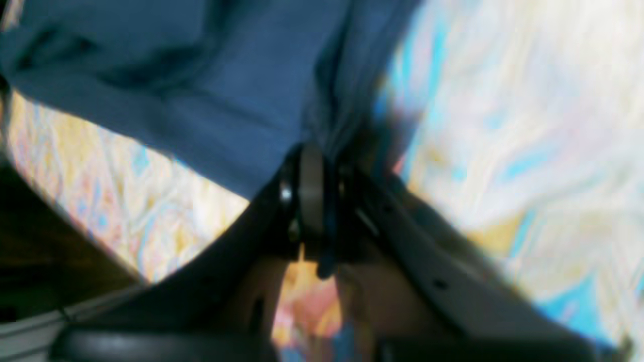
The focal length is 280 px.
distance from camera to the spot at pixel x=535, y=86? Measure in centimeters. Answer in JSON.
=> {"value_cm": 8.5}
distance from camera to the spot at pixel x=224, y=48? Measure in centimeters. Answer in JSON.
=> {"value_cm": 15.3}
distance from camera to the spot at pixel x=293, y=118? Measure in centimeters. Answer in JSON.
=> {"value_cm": 13.2}
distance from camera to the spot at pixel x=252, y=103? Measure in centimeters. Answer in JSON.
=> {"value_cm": 14.4}
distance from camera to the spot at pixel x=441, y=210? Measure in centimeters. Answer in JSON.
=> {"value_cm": 9.9}
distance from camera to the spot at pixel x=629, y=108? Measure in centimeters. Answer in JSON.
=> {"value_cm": 7.4}
